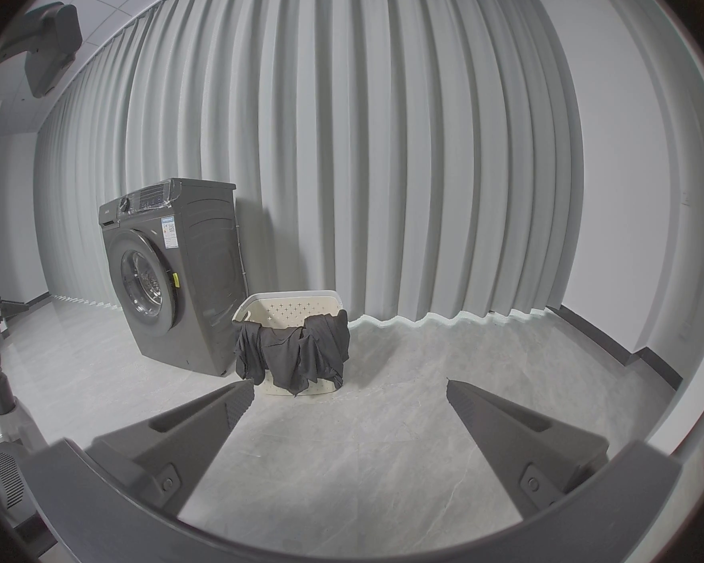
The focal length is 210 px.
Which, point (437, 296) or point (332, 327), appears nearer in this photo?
point (332, 327)

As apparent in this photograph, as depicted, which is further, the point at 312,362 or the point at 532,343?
the point at 532,343

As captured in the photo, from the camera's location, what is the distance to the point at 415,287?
46.12 inches

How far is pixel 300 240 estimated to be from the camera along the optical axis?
1161 mm

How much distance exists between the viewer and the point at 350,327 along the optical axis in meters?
1.241

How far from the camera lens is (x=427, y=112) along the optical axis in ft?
2.757

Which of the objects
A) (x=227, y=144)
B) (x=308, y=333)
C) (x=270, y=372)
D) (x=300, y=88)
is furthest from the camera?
(x=227, y=144)

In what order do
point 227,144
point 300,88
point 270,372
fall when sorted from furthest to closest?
1. point 227,144
2. point 300,88
3. point 270,372

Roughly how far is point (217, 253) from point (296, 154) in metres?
0.672

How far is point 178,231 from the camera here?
56.6cm

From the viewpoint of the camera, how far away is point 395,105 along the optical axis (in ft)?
2.769

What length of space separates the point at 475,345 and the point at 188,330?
1393 millimetres

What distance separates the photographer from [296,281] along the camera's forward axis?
1.222 meters

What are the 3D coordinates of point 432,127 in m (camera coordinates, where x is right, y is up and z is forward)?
(0.414, 0.780, 0.868)

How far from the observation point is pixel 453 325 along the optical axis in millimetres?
1231

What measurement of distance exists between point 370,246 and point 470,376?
0.832 m

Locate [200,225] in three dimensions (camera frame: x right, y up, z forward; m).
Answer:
(-0.581, 0.214, 0.673)

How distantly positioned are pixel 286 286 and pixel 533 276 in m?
1.633

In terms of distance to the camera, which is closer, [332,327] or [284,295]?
[332,327]

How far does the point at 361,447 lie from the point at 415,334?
0.726 metres

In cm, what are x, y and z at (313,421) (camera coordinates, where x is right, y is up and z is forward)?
(-13.4, -49.4, 64.3)

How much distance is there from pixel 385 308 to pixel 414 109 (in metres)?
1.124

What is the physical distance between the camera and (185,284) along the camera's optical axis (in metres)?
0.623
